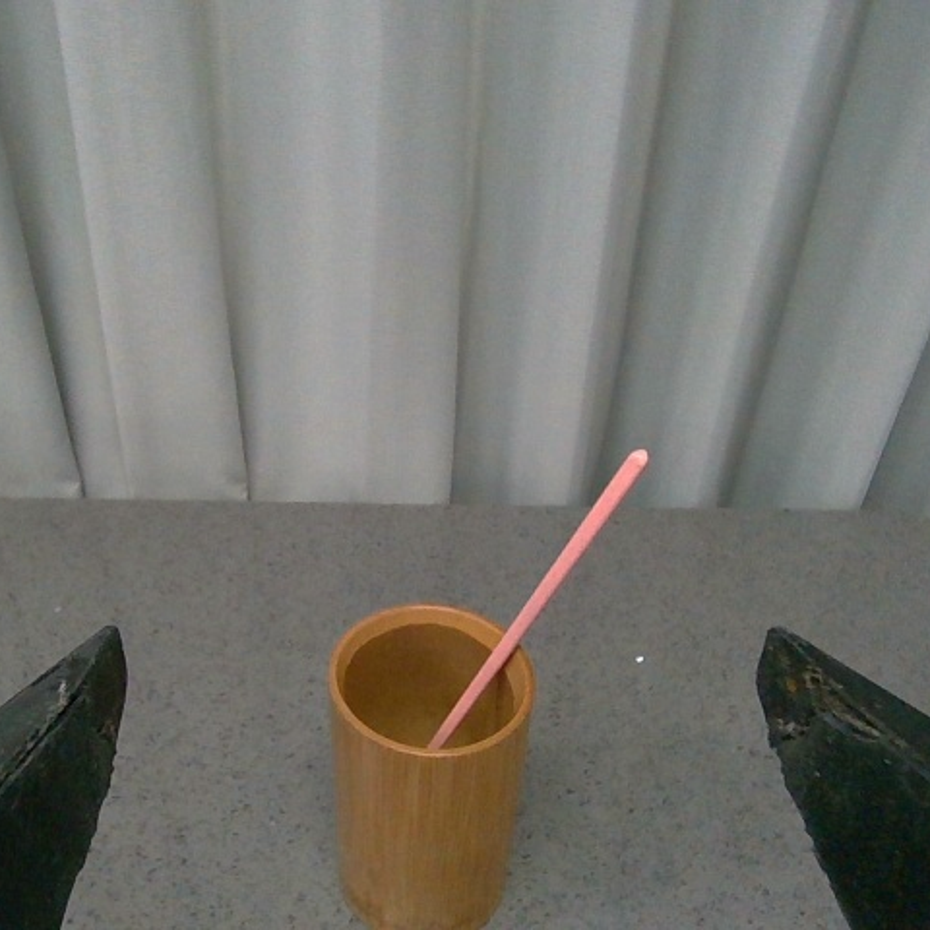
In the pointing direction, the distance still to close between the jaws and the orange-brown wooden holder at <425, 814> is 114 millimeters.
Relative to the end effector, the orange-brown wooden holder at <425, 814> falls on the right.
In my own camera frame, to point at the orange-brown wooden holder at <425, 814> I have to go down.
